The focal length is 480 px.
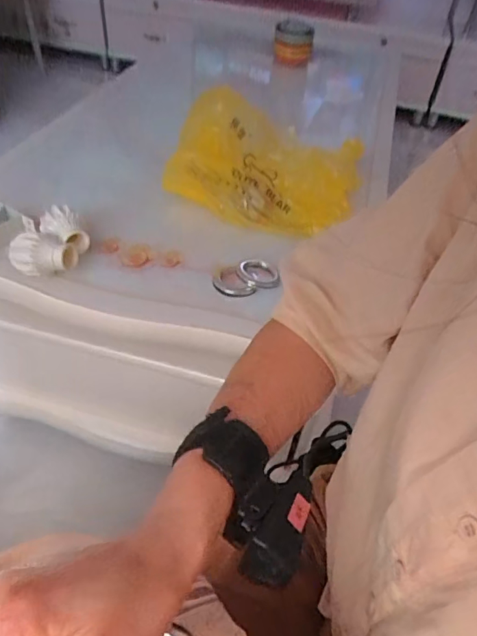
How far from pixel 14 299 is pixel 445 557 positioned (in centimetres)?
61.3

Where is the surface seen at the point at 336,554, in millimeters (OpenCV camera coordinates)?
(74, 178, 360)

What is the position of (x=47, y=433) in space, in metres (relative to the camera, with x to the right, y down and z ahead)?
(-0.366, 0.221, 0.919)

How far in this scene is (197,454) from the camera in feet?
0.89

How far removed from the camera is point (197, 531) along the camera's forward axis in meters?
0.24

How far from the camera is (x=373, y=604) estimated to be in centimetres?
27.5

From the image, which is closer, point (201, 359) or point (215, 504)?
point (215, 504)

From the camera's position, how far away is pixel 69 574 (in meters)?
0.21

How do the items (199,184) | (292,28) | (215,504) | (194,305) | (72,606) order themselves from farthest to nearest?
(292,28), (199,184), (194,305), (215,504), (72,606)

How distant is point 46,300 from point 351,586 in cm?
49.6

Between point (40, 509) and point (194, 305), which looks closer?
point (194, 305)

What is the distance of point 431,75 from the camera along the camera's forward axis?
2.33 metres

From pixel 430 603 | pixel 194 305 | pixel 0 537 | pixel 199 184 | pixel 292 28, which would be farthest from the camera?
pixel 292 28

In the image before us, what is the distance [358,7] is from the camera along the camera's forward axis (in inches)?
81.04

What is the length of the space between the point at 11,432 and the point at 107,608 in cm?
81.1

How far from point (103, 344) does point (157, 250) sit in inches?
6.23

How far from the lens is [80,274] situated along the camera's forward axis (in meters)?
0.65

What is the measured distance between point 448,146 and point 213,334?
1.226 feet

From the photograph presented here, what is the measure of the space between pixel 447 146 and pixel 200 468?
24.6 centimetres

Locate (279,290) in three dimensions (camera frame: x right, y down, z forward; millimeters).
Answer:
(55, -37, 639)

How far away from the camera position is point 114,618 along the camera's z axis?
0.646ft

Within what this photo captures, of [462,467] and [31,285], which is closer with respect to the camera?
[462,467]

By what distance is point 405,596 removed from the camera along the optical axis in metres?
0.24
